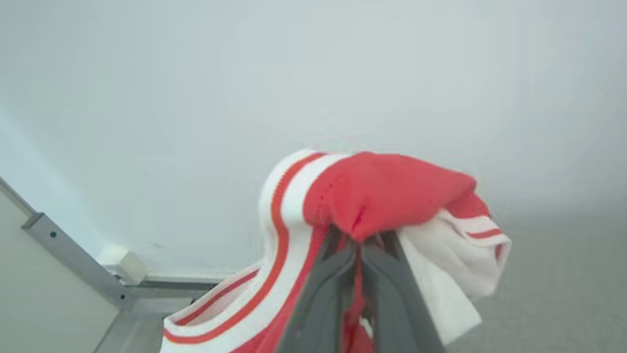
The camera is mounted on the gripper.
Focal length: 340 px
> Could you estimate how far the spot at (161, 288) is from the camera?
About 0.895 meters.
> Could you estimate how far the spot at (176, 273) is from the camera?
About 0.891 meters.
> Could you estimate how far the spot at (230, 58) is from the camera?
About 0.488 meters.
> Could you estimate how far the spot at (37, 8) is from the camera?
About 0.506 meters.
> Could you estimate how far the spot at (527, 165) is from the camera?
About 0.479 meters.
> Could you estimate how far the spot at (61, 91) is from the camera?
About 0.589 meters.
